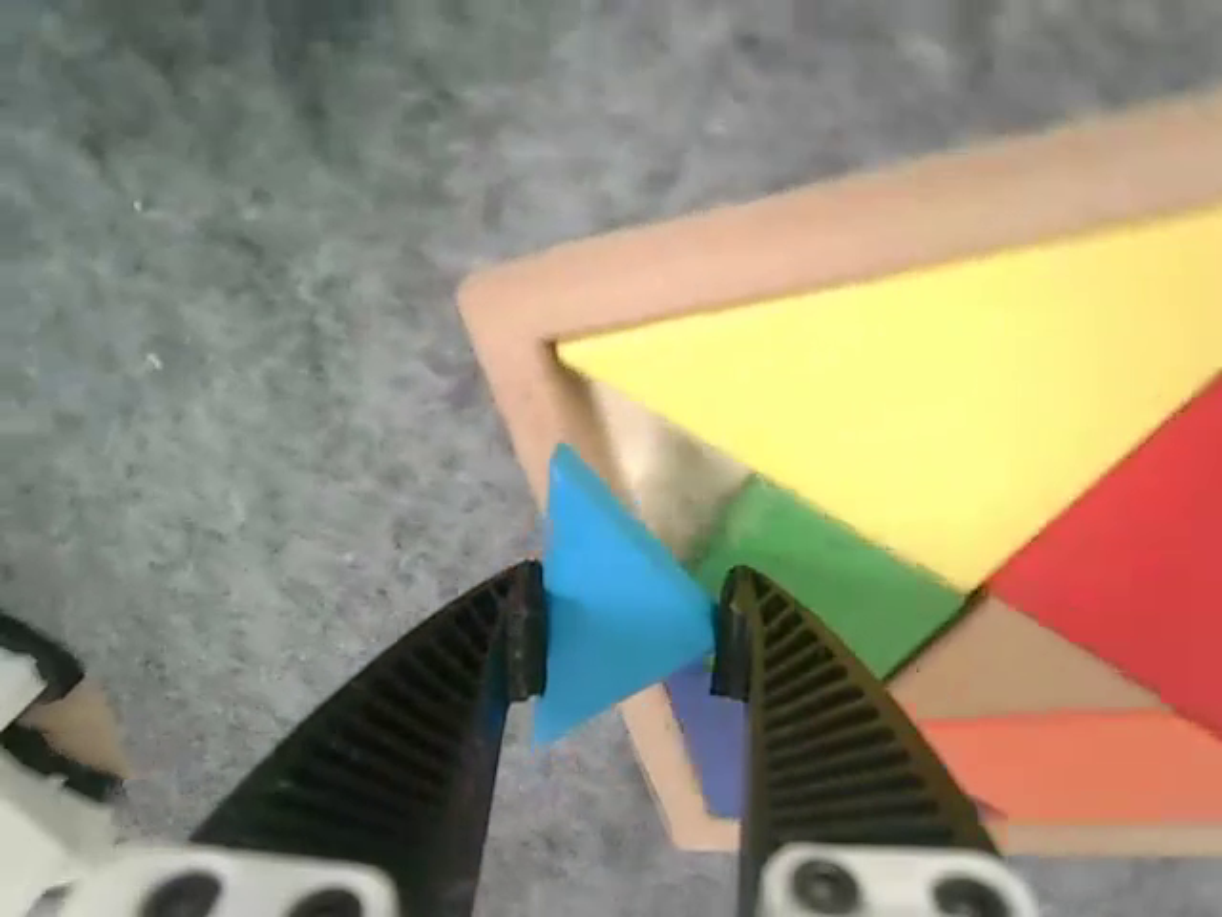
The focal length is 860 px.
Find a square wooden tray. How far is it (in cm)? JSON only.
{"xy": [575, 287], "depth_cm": 11.9}
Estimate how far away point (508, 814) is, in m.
0.198
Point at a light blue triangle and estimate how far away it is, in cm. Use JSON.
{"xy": [615, 616], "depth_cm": 12.8}
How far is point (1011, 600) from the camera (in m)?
0.128
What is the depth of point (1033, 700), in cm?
13.9
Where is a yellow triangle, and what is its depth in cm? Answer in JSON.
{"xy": [917, 402], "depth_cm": 11.6}
